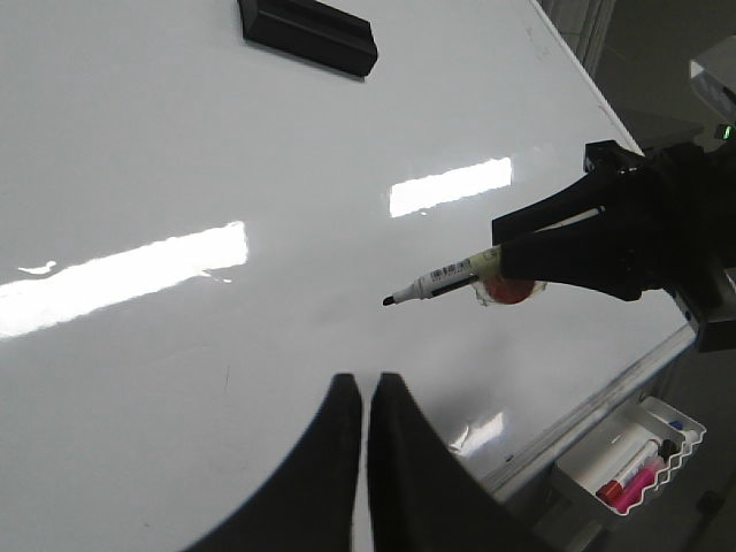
### Point x=638, y=431 or point x=181, y=200: which one is nearer the camera? Answer in JSON.
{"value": "point x=181, y=200"}

### Which of these two is further from the camera: point x=163, y=283, point x=593, y=113? Answer in JSON.
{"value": "point x=593, y=113"}

### As seen in the photo, which lies farther from the camera: point x=274, y=167 or point x=190, y=260? Answer in JSON.
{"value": "point x=274, y=167"}

### How far would I have to move to get from point x=190, y=260 to point x=117, y=229 in a straight line (m)? Round it. Answer in JSON.
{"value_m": 0.04}

### what depth is point x=117, y=229 at
Report lengths in m. Round it. Answer in JSON.
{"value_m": 0.32}

### How much is the distance from point x=181, y=200 to point x=163, y=283 (m)? Round it. Answer in JSON.
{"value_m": 0.06}

